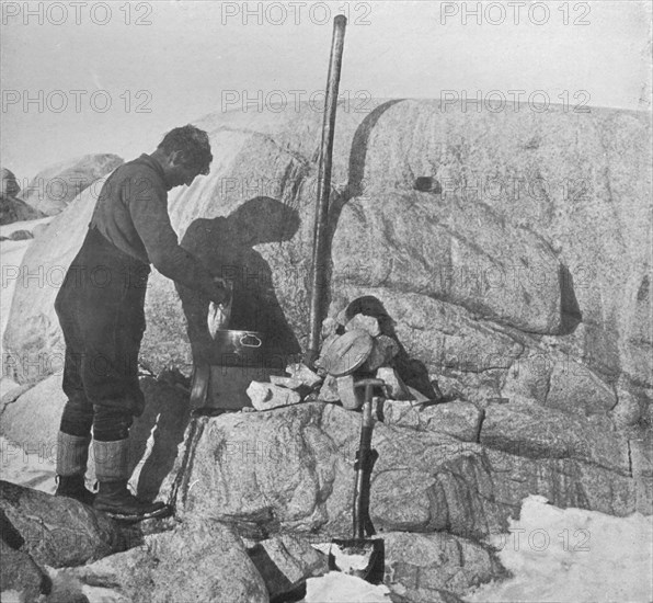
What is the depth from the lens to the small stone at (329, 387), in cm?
677.7
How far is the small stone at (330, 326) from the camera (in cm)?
723.2
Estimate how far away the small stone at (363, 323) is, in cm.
708.6
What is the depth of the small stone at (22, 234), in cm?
860.9
